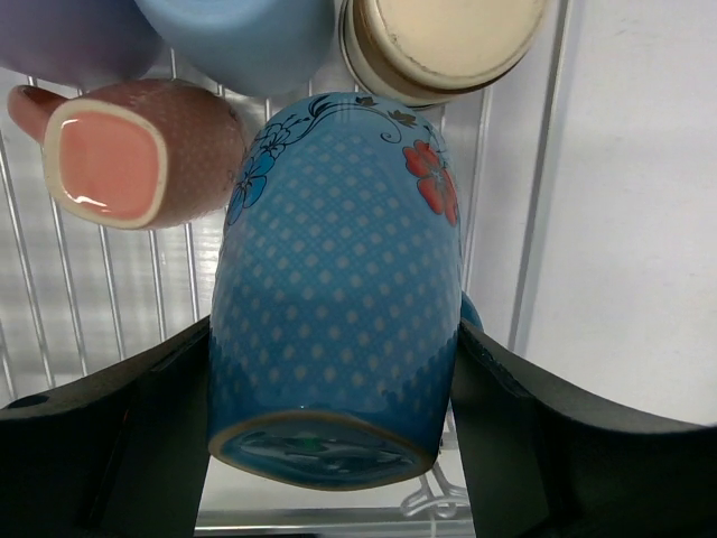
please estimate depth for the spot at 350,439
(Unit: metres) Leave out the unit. 0.10
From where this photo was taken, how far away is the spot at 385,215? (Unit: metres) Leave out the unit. 0.11
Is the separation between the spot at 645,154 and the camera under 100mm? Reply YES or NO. NO
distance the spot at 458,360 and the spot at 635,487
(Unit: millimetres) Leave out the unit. 76
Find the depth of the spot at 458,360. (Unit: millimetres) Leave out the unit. 128
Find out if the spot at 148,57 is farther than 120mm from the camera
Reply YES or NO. YES
